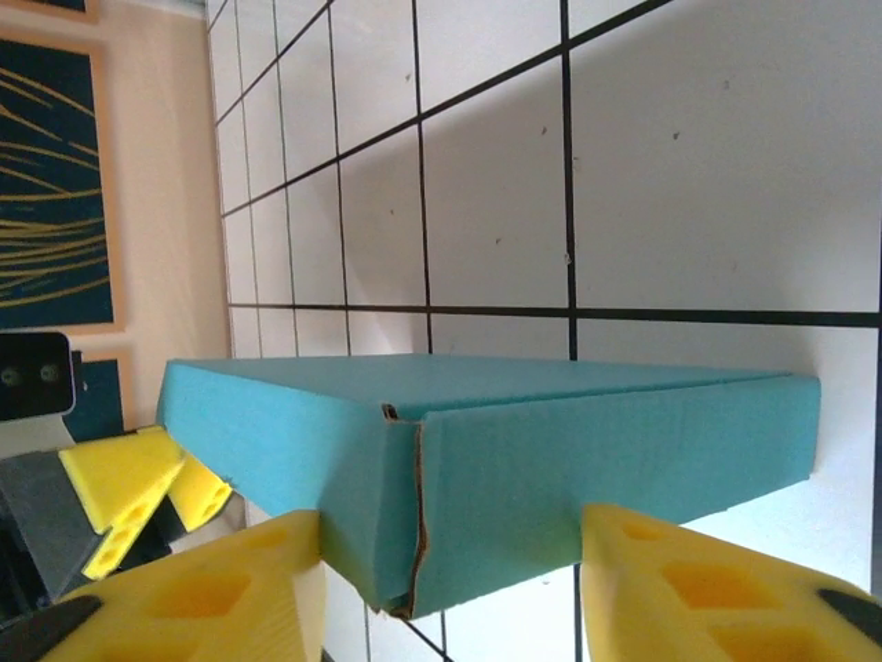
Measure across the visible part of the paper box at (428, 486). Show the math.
Actual span ≈ 13.9 cm
Opposite edges: (234, 486), (784, 486)
Apparent span = 784 − 234 = 550 px
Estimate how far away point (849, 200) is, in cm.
13.5
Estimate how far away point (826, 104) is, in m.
0.14
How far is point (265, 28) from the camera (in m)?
0.45
